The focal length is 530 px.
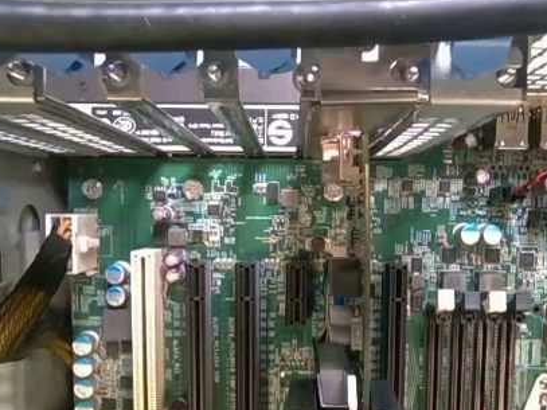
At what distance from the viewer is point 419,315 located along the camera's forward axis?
0.722 ft

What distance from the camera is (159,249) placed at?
22.3 centimetres

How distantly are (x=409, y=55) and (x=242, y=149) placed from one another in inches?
4.23

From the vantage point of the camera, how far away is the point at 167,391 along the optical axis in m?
0.220

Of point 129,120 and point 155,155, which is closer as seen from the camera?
point 129,120

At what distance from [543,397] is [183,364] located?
0.156 meters

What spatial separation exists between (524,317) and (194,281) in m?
0.135

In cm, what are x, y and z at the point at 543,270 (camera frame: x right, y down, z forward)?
(11.6, 2.8, 21.9)

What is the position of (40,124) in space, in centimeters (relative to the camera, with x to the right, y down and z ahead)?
(-6.0, -2.1, 14.3)

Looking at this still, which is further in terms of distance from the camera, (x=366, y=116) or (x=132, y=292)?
(x=132, y=292)

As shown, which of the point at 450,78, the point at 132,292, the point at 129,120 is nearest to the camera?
the point at 450,78

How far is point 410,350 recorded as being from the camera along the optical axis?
22.0 centimetres

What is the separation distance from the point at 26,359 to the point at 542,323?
212 millimetres

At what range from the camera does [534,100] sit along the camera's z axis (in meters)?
0.194

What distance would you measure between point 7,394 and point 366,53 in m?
0.172

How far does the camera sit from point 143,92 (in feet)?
0.382

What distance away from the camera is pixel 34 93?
11.6 cm

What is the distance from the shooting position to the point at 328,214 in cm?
22.4

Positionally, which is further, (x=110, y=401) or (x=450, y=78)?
(x=110, y=401)

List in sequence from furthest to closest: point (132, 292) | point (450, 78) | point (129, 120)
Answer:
point (132, 292), point (129, 120), point (450, 78)

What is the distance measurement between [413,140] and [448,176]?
0.227 ft

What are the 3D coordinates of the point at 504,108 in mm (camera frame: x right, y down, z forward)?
(50, -21, 114)

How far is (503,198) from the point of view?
210 millimetres
